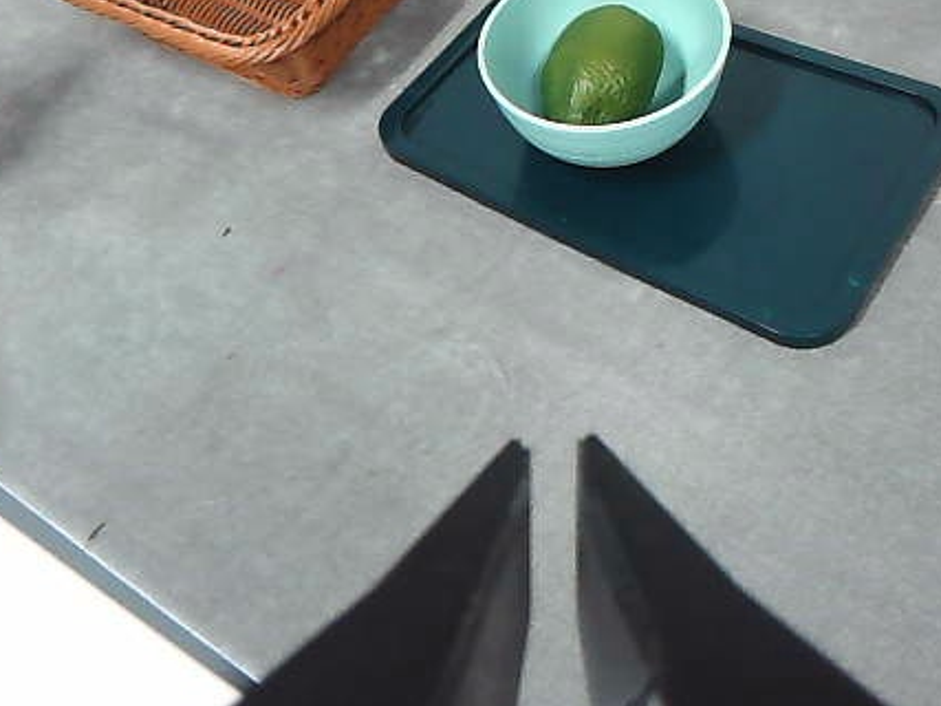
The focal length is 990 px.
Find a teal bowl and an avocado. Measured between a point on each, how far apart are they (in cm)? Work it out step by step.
Teal bowl: at (675, 118), depth ≈ 43.8 cm
Avocado: at (602, 67), depth ≈ 46.7 cm
Difference across the image ≈ 4.1 cm
Depth difference = 46.7 - 43.8 = 2.9 cm
Distance = √(difference across the image² + depth difference²) = √(4.1² + 2.9²) = 5.0 cm
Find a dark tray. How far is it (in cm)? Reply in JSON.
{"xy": [829, 226], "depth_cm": 45.2}
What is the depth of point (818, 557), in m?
0.37
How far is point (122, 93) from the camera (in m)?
0.58
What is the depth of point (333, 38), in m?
0.54
